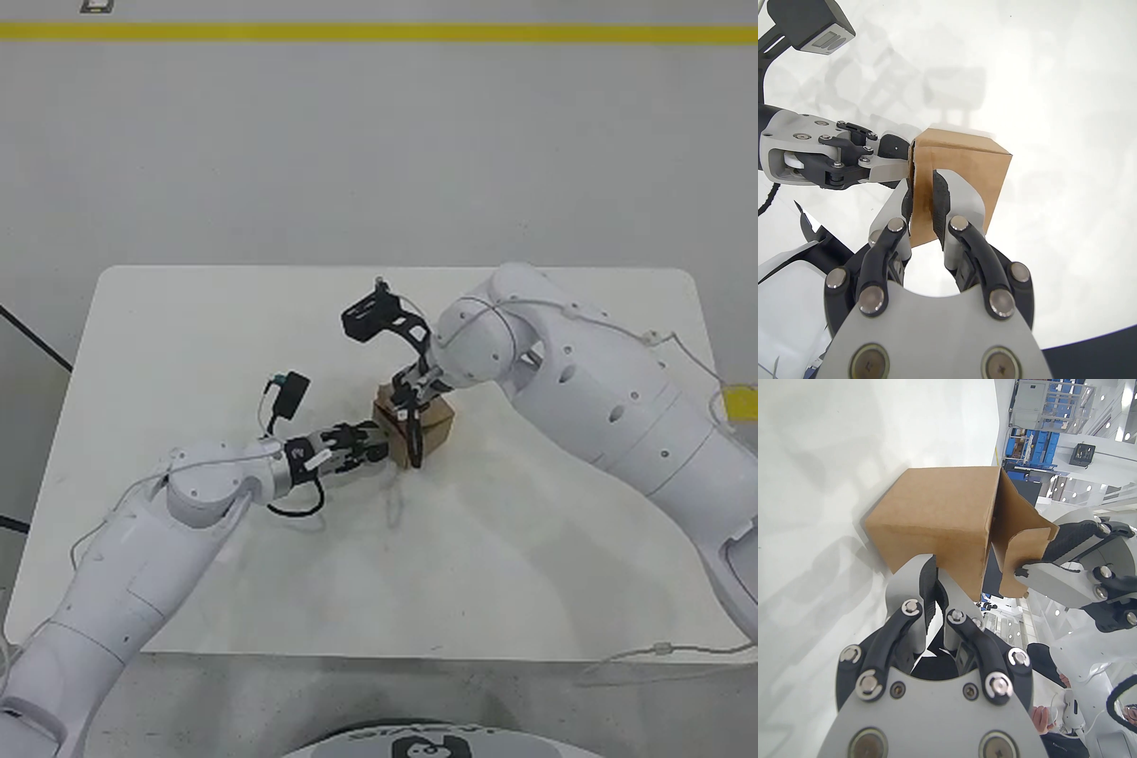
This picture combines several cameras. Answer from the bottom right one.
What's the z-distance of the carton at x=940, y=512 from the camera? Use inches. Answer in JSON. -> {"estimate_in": 4.5}
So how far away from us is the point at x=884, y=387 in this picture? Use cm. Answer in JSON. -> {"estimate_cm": 10.6}
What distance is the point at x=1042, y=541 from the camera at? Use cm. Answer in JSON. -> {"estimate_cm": 10.0}
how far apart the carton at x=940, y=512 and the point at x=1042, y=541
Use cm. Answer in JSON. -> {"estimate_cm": 6.4}
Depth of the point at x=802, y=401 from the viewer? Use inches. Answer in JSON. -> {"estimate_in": 2.6}
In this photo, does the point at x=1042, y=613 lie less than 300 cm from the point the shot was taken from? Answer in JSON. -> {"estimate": false}
